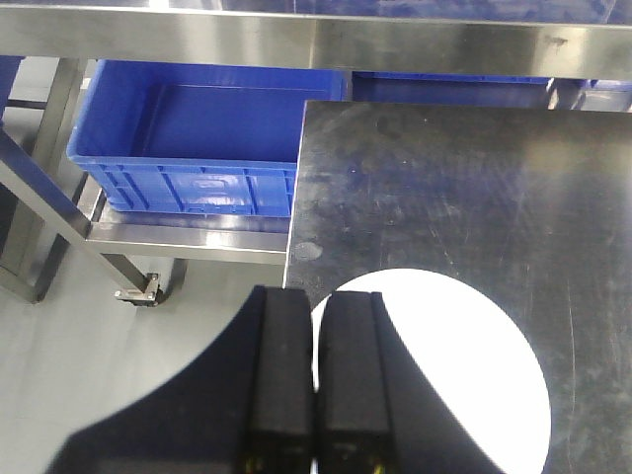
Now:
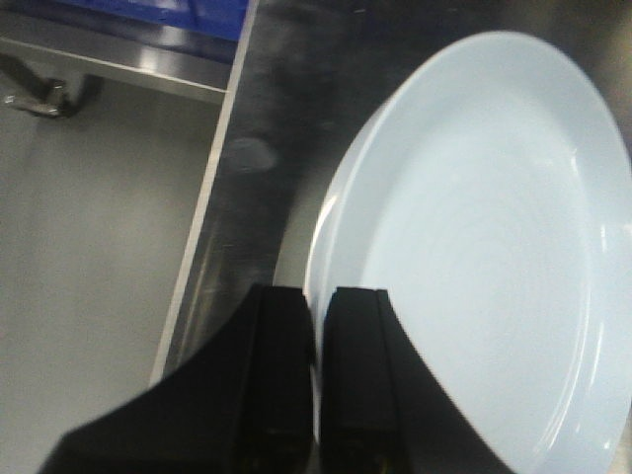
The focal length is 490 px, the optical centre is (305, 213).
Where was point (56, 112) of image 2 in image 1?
[153, 298]
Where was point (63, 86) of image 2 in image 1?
[157, 278]
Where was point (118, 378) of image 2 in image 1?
out of view
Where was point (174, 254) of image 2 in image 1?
hidden
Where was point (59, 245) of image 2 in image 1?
hidden
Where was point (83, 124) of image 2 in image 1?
[171, 307]
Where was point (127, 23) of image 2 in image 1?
[210, 217]
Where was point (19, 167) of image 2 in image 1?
[122, 350]
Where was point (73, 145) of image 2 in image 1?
[164, 325]
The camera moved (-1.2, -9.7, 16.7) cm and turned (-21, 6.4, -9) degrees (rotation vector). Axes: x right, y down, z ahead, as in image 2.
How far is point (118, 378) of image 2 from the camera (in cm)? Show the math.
In image 1: out of view, so can't triangulate
Estimated depth ≈ 96.3 cm
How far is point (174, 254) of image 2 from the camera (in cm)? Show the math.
In image 1: hidden, so can't triangulate
Estimated depth ≈ 101.2 cm
